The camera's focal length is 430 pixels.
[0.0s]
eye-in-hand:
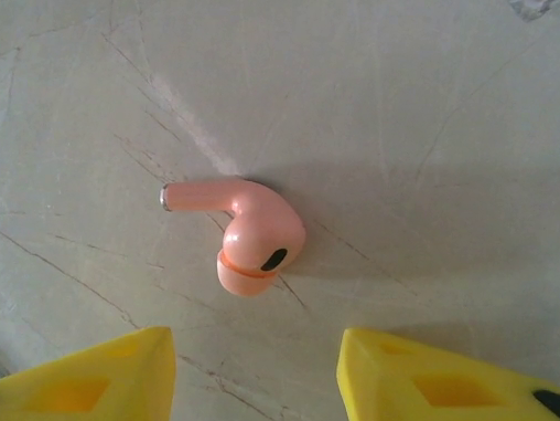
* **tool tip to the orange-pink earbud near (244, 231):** 0.027 meters
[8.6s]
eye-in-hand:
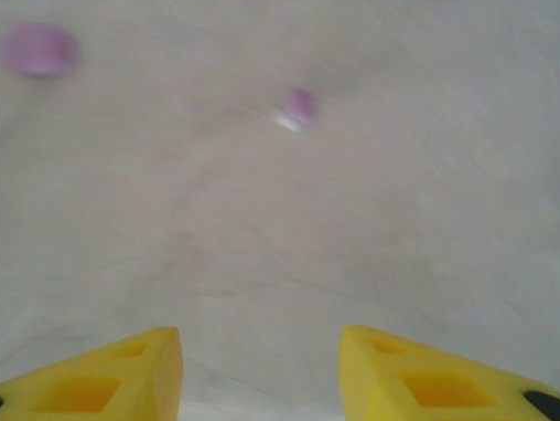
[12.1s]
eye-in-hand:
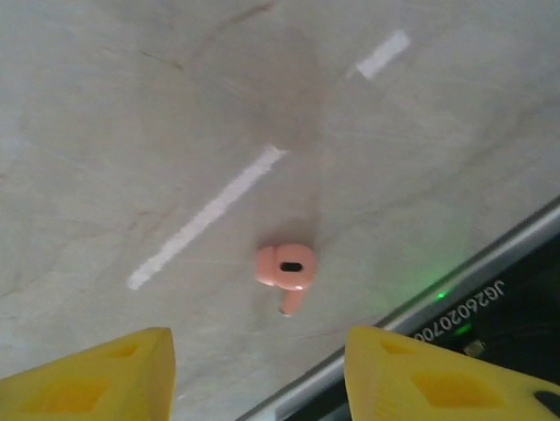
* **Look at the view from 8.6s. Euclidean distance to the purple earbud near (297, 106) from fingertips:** 0.231 meters
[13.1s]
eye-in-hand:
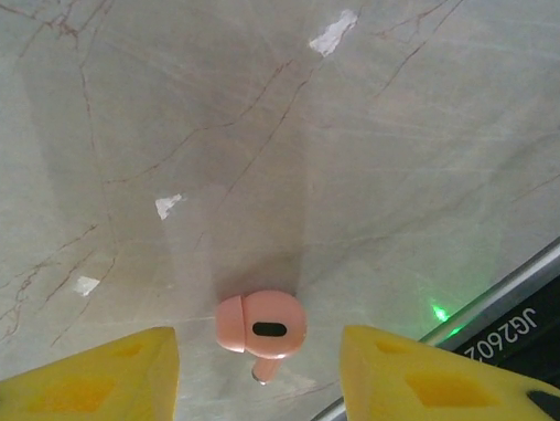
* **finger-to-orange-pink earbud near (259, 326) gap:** 0.005 meters
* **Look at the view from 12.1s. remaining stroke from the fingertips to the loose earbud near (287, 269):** 0.047 meters
